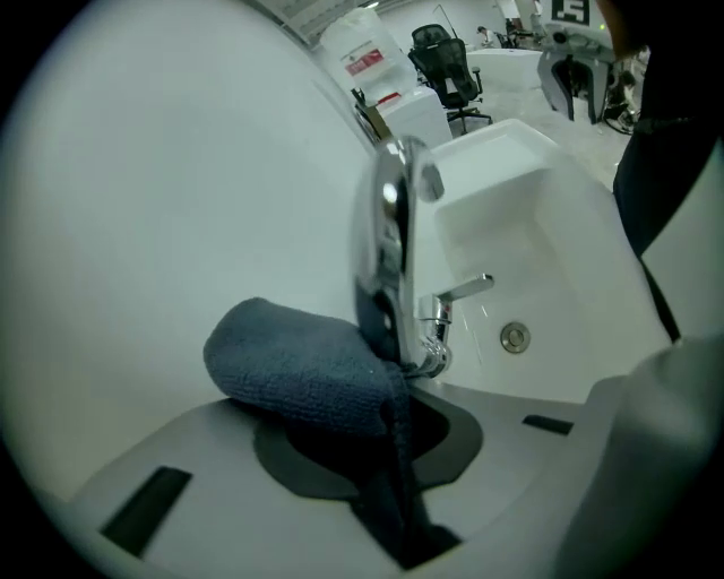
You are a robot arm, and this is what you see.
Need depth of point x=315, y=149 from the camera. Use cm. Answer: 23.0 cm, roughly.
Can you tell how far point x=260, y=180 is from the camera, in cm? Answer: Somewhere near 13.0 cm.
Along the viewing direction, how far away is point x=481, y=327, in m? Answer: It's roughly 0.308 m from the lens.
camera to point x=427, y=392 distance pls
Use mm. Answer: Roughly 72 mm from the viewpoint.
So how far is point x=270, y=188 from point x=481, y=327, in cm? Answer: About 41.4 cm.
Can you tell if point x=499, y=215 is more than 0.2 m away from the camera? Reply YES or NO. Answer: YES
